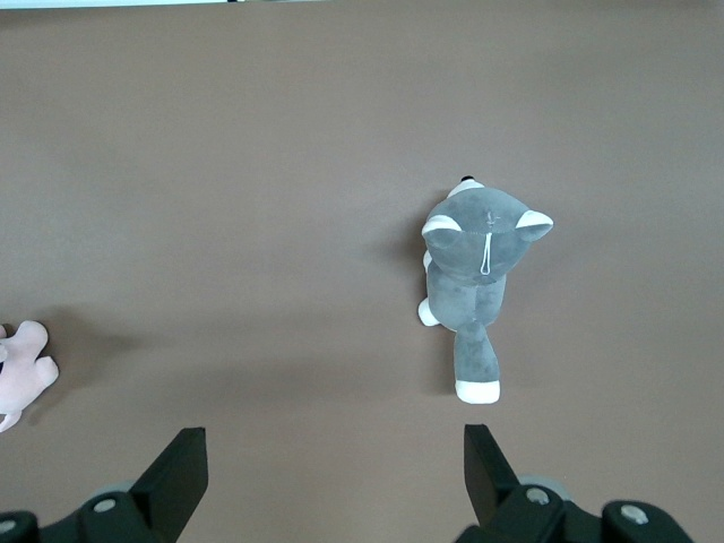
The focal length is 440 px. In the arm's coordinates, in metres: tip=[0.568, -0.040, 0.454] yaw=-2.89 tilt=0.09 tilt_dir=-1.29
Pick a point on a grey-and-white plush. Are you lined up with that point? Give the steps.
Grey-and-white plush: at (475, 278)
Going straight down, the gripper lands at: (355, 306)
Offset right in the picture: about 0.138 m
Offset up in the picture: about 0.043 m
Picture right, in the arm's axes = (cos(yaw), sin(yaw)) = (cos(-2.89), sin(-2.89)) = (-0.969, -0.249)
Picture up, in the arm's axes = (-sin(yaw), cos(yaw)) = (0.249, -0.969)
Move = offset right * picture right + offset up * picture up = 0.138 * (-0.969, -0.249) + 0.043 * (0.249, -0.969) = (-0.123, -0.076) m
Target = tip + move = (0.568, -0.040) + (-0.123, -0.076) = (0.445, -0.116) m
Distance to move = sqrt((-0.123)^2 + (-0.076)^2) = 0.145 m
Lined up (within 0.02 m)? 0.145 >= 0.02, so no
